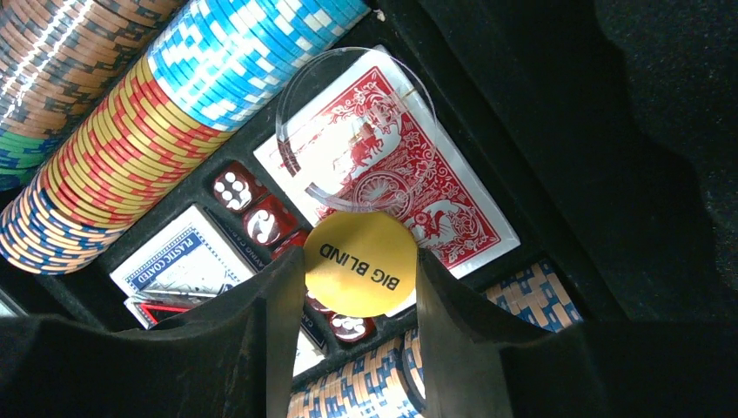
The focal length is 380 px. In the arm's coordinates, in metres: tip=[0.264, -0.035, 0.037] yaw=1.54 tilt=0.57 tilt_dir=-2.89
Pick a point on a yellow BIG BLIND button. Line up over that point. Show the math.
Yellow BIG BLIND button: pixel (361, 258)
Spot straight below the gripper: (361, 253)
Error right in the picture ≈ 0.000 m
Error up in the picture ≈ -0.002 m
Picture right, in the arm's axes = (cos(yaw), sin(yaw)) = (cos(1.54), sin(1.54)) = (0.031, 1.000)
Picture up, in the arm's axes = (-sin(yaw), cos(yaw)) = (-1.000, 0.031)
Move = error right * picture right + error up * picture up = 0.000 * (0.031, 1.000) + (-0.002) * (-1.000, 0.031) = (0.002, 0.000) m
Target = tip + move = (0.264, -0.035) + (0.002, 0.000) = (0.266, -0.035) m
Distance to move = sqrt(0.002^2 + 0.000^2) = 0.002 m
Lined up before the move (within 0.02 m)? 0.002 < 0.02, so yes
